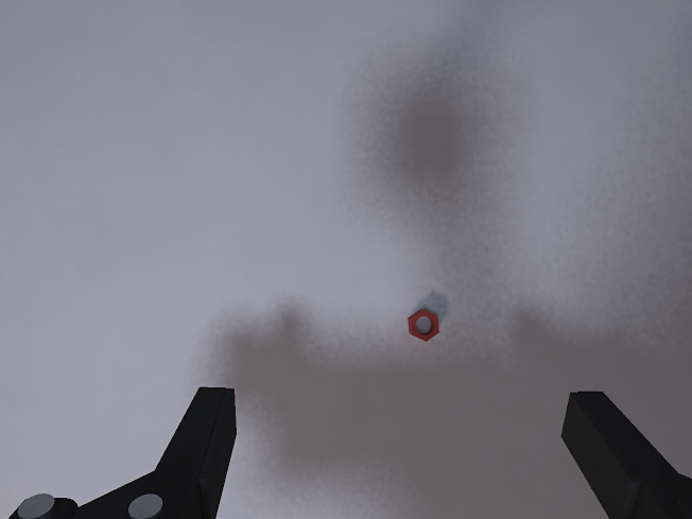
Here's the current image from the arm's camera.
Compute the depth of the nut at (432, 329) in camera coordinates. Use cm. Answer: 19.1 cm.
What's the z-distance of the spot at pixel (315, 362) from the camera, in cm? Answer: 19.0 cm.
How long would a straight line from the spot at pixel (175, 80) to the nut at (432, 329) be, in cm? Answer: 12.4 cm.
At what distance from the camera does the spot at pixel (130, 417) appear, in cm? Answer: 18.3 cm.
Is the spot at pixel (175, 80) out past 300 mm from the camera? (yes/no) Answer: No.
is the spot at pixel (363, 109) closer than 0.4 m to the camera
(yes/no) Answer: Yes.
